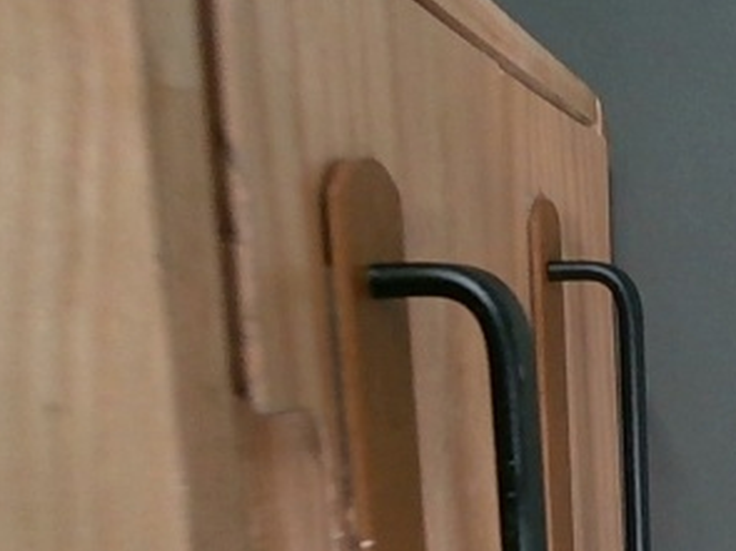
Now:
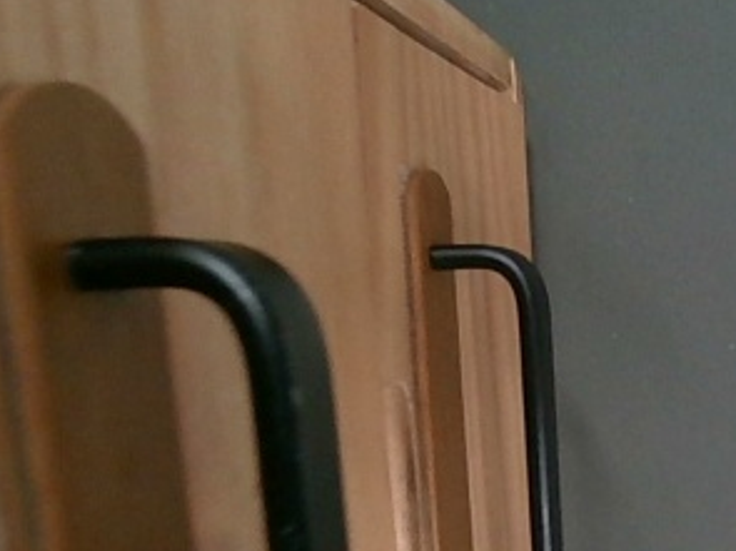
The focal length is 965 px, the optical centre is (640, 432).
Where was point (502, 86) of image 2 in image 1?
[591, 122]
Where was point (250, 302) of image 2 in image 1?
[491, 307]
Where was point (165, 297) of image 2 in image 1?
[410, 305]
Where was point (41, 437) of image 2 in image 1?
[353, 397]
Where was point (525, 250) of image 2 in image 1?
[613, 263]
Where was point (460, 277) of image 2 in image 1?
[566, 287]
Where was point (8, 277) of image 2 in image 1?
[338, 289]
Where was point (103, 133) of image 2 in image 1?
[381, 189]
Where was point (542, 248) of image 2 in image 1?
[619, 259]
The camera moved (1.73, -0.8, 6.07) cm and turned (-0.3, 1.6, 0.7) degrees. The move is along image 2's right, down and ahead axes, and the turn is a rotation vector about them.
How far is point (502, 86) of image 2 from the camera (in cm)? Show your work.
Same point in image 1: (591, 122)
Lens distortion: small
Without the rotation = (591, 122) rotated by (0.3, -1.6, -0.7) degrees = (560, 117)
Parallax in x = 560 - 502 = 58 px
Pixels from centre = 560 - 640 = -80 px
Depth = (focal length · move right - pixels from centre · move ahead) / parallax = (965 · 1.73 - (-80) · 6.07) / 58 = (1669.45 - (-485.6)) / 58 = 2155.05 / 58 = 37.2 cm
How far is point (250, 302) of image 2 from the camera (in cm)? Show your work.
Same point in image 1: (491, 307)
Lens distortion: small
Without the rotation = (491, 307) rotated by (0.3, -1.6, -0.7) degrees = (462, 303)
Parallax in x = 462 - 250 = 212 px
Pixels from centre = 462 - 640 = -178 px
Depth = (focal length · move right - pixels from centre · move ahead) / parallax = (965 · 1.73 - (-178) · 6.07) / 212 = (1669.45 - (-1080.46)) / 212 = 2749.91 / 212 = 13.0 cm
